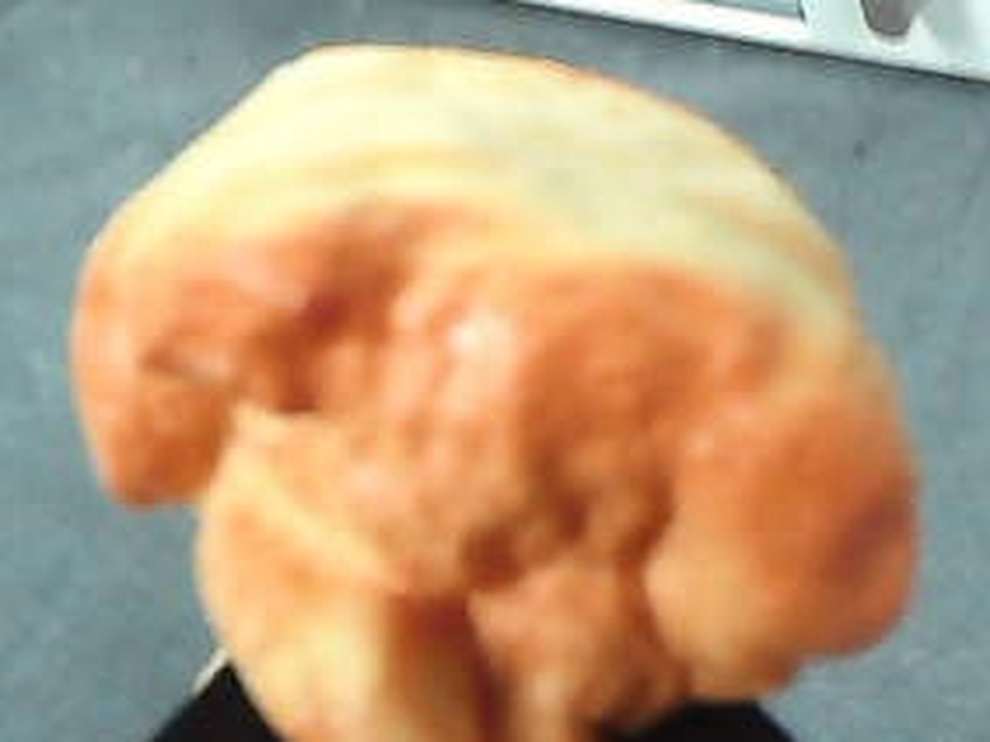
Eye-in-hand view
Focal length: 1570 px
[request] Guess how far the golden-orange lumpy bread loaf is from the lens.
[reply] roughly 7.9 cm
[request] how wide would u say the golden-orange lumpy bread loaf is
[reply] roughly 4.3 cm
